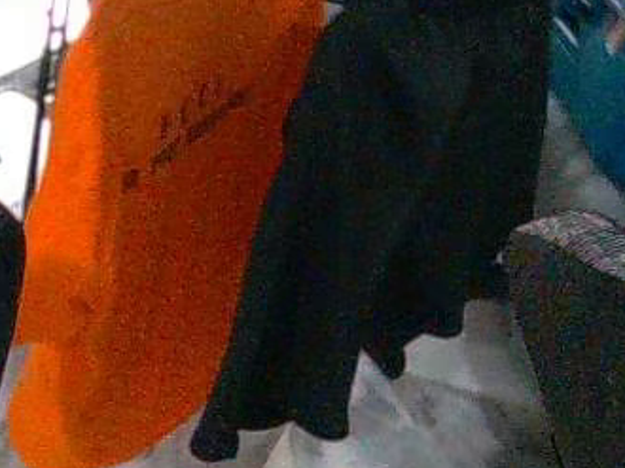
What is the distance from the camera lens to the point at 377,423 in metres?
1.135

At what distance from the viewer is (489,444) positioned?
1155 mm

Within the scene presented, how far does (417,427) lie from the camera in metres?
1.149

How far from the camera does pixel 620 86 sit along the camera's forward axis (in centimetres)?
100.1

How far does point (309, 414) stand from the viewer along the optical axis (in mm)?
670

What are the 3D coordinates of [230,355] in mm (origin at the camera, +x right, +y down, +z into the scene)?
(-60, 87, 552)

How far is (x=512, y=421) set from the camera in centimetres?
119.8

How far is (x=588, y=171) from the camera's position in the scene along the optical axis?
105.2cm

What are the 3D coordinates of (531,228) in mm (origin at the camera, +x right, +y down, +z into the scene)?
(28, -1, 104)

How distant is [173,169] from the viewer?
0.572 metres

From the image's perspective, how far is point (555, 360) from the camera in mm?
97
